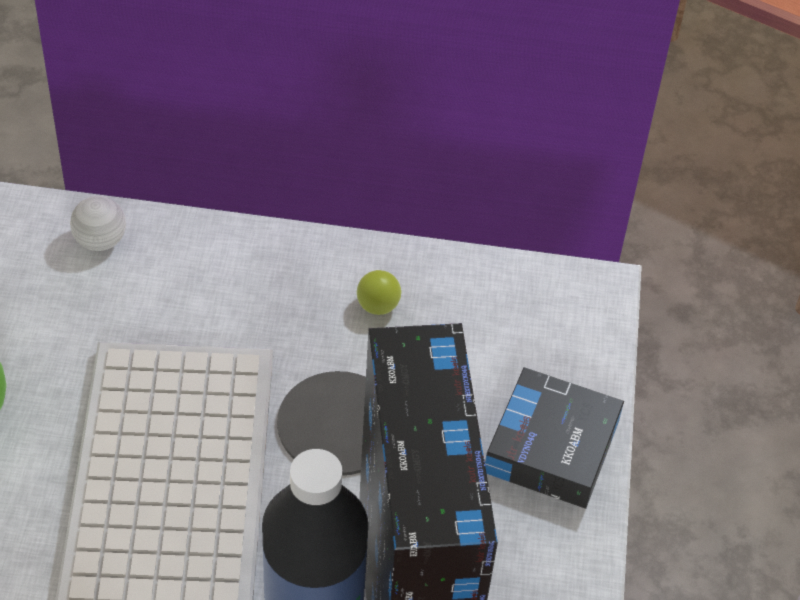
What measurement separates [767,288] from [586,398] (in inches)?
42.29

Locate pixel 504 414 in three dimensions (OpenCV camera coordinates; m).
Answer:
(0.075, 0.082, 1.200)

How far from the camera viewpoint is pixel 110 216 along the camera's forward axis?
1.286 m

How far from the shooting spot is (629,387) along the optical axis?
4.115 ft

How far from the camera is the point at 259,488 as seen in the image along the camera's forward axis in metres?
1.168

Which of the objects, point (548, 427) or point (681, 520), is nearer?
point (548, 427)

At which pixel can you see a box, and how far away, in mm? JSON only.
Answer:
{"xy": [553, 437], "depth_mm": 1189}

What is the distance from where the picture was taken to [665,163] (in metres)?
2.357

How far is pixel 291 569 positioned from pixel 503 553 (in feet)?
0.710

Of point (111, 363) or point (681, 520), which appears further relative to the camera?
point (681, 520)

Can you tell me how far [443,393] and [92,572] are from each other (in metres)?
0.302

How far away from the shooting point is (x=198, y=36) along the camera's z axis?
1.514 m

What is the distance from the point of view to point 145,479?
1166mm

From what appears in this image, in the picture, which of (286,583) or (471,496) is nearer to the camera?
(471,496)

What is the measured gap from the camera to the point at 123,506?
115.0cm

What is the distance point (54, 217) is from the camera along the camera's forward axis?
4.371ft

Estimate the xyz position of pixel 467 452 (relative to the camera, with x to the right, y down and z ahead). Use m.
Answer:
(0.038, 0.086, 0.944)

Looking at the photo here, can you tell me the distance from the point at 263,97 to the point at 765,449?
0.849 m
